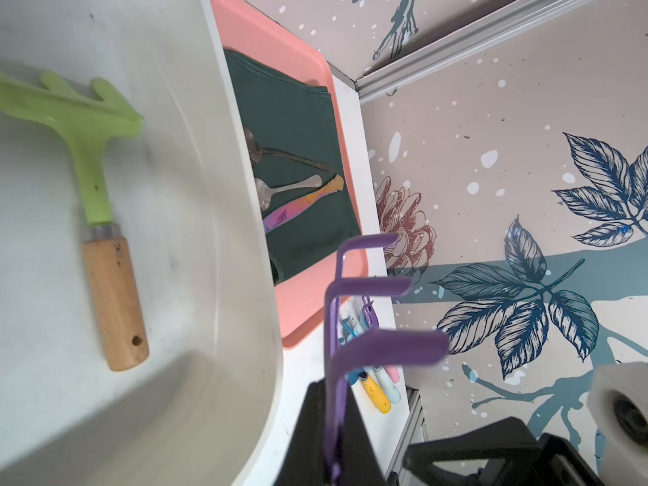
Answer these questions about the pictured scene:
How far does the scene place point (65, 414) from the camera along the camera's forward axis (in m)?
0.17

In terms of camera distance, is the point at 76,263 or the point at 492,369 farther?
the point at 492,369

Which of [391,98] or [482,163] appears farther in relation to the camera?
[391,98]

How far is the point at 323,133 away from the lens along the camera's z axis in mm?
435

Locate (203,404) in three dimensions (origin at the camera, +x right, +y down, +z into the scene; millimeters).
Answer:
(-93, 117, 215)

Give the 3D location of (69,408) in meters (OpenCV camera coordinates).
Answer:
(-0.152, 0.092, 0.168)

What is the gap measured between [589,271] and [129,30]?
2.413 ft

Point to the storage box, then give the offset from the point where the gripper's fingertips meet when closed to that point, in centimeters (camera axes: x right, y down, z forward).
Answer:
(239, 294), offset (-6.8, -1.1, 12.0)

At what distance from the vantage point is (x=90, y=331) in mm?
180

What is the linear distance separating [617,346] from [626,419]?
0.57 meters

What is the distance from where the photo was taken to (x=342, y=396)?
75 mm

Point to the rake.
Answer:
(366,349)

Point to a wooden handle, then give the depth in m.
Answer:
(116, 304), 0.173 m

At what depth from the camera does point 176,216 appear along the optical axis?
0.23 metres

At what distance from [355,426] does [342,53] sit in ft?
2.06

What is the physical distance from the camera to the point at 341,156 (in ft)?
1.58

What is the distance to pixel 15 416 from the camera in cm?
15.0

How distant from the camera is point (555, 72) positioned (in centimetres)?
47.9

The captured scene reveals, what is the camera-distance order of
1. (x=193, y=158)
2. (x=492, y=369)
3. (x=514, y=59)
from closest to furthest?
(x=193, y=158)
(x=514, y=59)
(x=492, y=369)

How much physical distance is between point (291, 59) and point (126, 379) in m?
0.41
